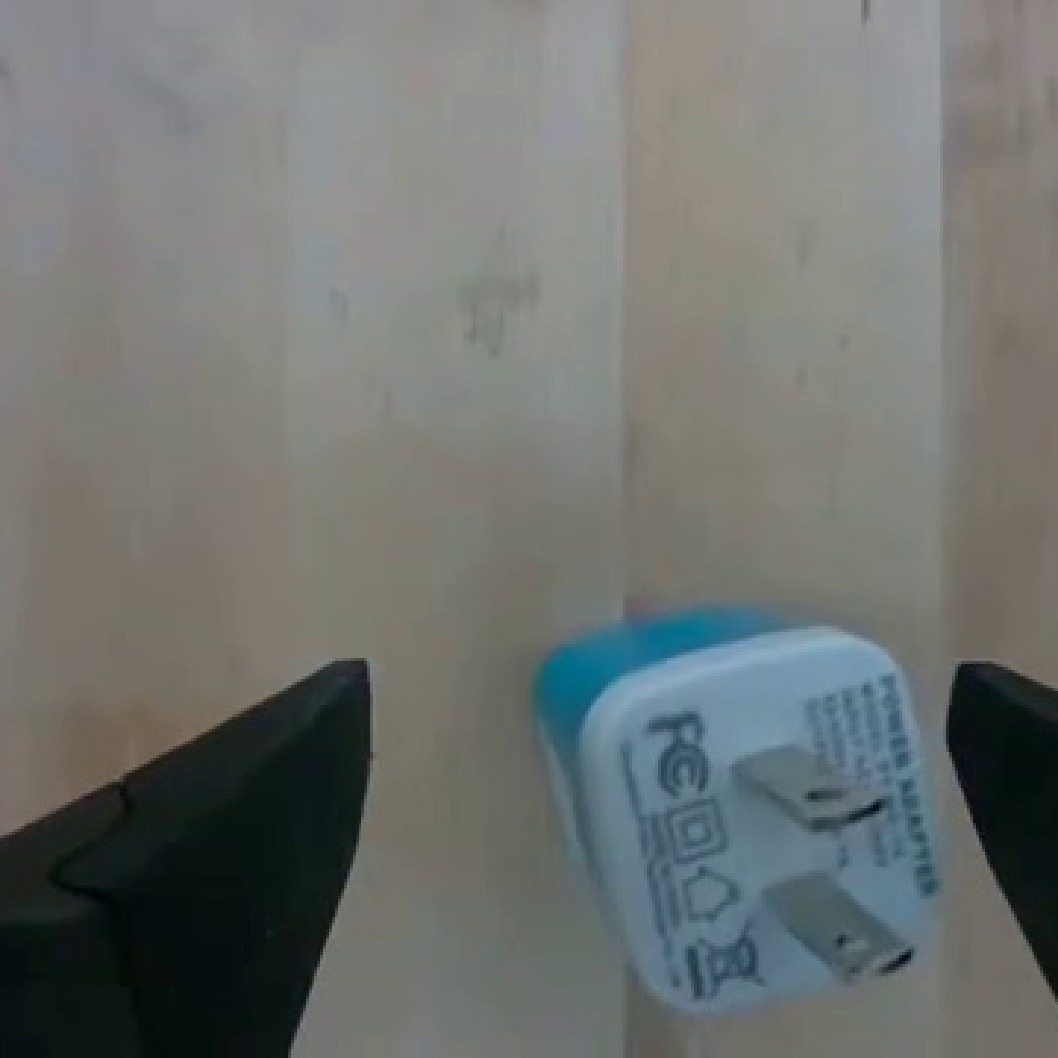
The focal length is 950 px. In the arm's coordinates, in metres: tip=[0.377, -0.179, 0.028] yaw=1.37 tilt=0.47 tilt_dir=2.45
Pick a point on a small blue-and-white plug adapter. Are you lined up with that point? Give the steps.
Small blue-and-white plug adapter: at (745, 800)
Spot straight below the gripper: (669, 704)
Offset right in the picture: about 0.004 m
Offset up in the picture: about -0.009 m
Picture right, in the arm's axes = (cos(yaw), sin(yaw)) = (cos(1.37), sin(1.37)) = (0.199, 0.980)
Picture up, in the arm's axes = (-sin(yaw), cos(yaw)) = (-0.980, 0.199)
Move = offset right * picture right + offset up * picture up = 0.004 * (0.199, 0.980) + (-0.009) * (-0.980, 0.199) = (0.010, 0.002) m
New position = tip + move = (0.377, -0.179) + (0.010, 0.002) = (0.387, -0.177) m
Distance to move = sqrt(0.010^2 + 0.002^2) = 0.010 m
Lined up (within 0.02 m)? 0.010 < 0.02, so yes
